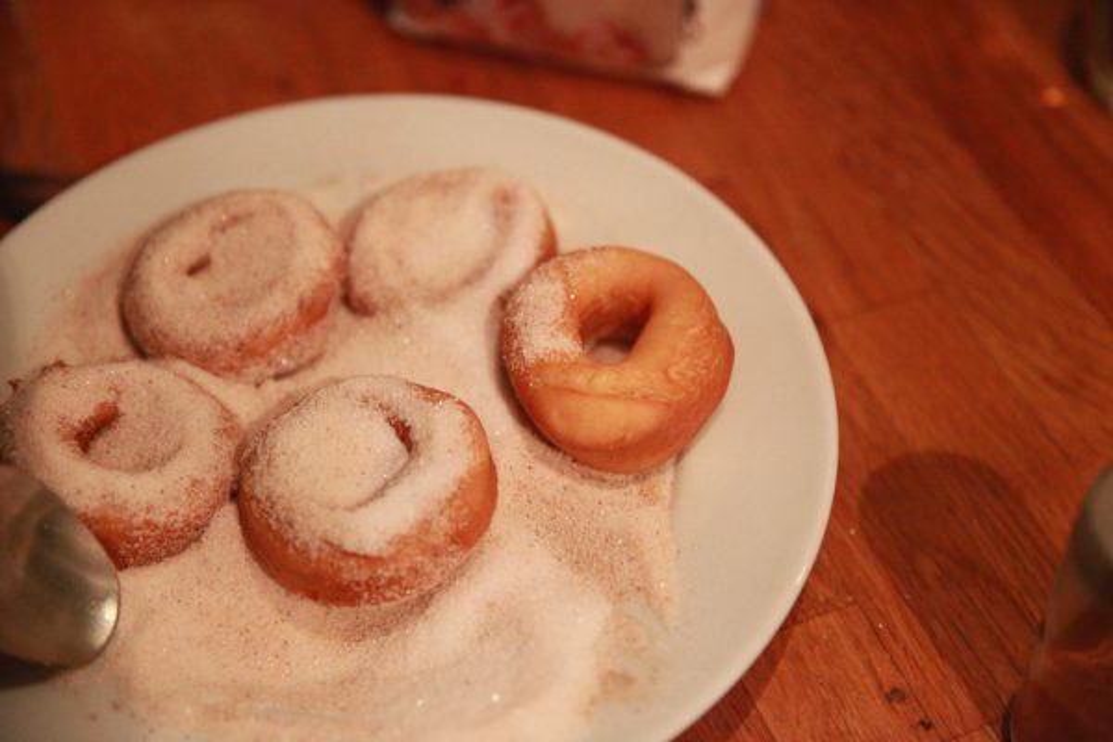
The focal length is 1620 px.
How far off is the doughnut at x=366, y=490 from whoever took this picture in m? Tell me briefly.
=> The camera sees the doughnut at x=366, y=490 at a depth of 0.479 m.
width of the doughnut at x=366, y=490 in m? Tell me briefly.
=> For the doughnut at x=366, y=490, the width is 0.075 m.
